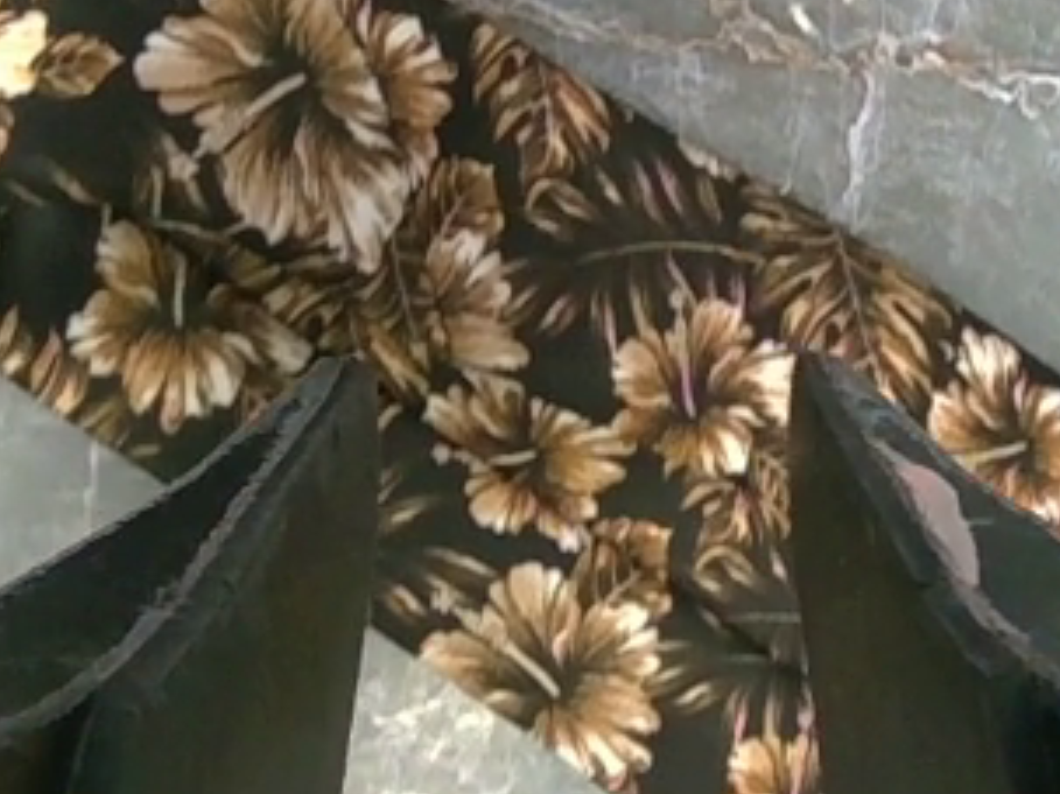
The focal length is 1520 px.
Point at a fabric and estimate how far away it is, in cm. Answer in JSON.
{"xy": [250, 169], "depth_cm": 14.9}
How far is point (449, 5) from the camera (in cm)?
16.2
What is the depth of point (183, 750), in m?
0.08
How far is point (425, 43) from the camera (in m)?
0.16
